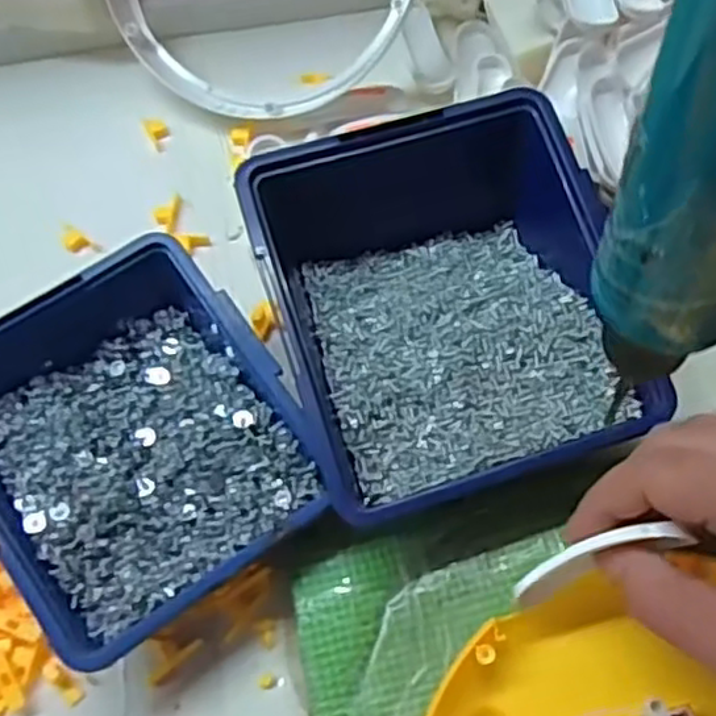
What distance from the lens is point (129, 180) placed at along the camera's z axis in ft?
1.781

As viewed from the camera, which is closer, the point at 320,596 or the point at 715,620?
the point at 715,620

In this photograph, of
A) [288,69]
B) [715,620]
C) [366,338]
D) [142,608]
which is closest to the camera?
[715,620]

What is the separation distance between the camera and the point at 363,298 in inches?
15.13

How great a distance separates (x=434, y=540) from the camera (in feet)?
1.112

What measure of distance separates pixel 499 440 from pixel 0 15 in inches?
14.29

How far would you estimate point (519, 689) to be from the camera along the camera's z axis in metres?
0.303

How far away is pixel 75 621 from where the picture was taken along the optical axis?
316mm

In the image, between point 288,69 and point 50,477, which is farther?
point 288,69

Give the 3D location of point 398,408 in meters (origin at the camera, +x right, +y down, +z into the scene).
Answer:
(0.017, 0.021, 0.340)

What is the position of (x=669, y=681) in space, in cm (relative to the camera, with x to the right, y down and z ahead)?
(11.8, 12.3, 29.5)

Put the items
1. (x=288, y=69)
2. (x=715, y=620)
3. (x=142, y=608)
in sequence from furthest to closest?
1. (x=288, y=69)
2. (x=142, y=608)
3. (x=715, y=620)

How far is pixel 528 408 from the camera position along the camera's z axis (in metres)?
0.334

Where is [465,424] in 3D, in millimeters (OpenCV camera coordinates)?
(44, 28, 333)

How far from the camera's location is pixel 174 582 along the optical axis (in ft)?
1.058

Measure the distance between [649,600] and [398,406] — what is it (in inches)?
4.97

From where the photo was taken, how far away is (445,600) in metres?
0.328

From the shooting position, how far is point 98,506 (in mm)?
336

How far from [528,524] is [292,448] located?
0.335 feet

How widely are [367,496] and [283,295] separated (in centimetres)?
8.8

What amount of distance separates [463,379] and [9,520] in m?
0.182

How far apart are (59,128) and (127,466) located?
269mm
